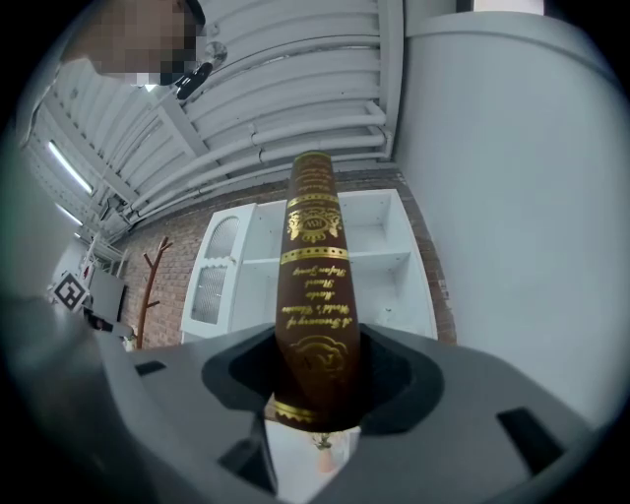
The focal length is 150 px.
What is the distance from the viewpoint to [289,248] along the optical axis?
0.10 metres

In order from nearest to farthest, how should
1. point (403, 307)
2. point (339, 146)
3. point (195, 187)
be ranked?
1. point (403, 307)
2. point (339, 146)
3. point (195, 187)

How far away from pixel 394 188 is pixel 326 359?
4.195 ft

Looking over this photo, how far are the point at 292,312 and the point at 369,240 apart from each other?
0.77 meters

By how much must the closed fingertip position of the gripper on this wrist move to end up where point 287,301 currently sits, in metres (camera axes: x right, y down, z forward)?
(-0.014, -0.021, -0.014)

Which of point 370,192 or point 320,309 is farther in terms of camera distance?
point 370,192

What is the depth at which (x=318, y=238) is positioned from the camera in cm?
10.4

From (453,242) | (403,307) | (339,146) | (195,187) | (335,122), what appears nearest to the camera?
(403,307)

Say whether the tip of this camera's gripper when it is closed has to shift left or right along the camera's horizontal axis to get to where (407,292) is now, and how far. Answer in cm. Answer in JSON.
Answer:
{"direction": "right", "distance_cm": 35.2}

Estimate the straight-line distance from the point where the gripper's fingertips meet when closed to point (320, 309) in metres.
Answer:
0.03

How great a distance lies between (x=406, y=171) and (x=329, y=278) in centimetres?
137.6

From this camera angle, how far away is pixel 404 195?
39.92 inches

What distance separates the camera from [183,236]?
121.9cm

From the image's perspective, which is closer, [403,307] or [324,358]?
[324,358]

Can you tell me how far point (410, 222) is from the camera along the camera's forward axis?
0.90 m

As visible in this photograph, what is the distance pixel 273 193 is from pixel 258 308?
0.99 m

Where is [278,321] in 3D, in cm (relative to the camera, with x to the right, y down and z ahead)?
(-2.8, 4.6, 9.1)

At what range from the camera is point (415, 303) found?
0.46 metres

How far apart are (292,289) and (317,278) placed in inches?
0.70

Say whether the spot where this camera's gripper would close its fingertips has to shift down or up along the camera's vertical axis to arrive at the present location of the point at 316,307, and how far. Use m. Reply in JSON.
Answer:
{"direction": "up", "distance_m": 0.019}

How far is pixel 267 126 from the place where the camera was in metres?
1.13

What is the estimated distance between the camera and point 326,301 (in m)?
0.09

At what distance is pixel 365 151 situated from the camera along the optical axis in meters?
1.08

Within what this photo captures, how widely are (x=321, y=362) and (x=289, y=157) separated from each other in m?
1.39

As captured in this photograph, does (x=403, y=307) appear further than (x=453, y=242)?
No

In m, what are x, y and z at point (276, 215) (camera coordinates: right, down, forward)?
(-0.239, -0.201, 0.775)

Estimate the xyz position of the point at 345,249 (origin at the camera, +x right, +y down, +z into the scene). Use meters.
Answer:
(0.018, -0.002, 0.108)
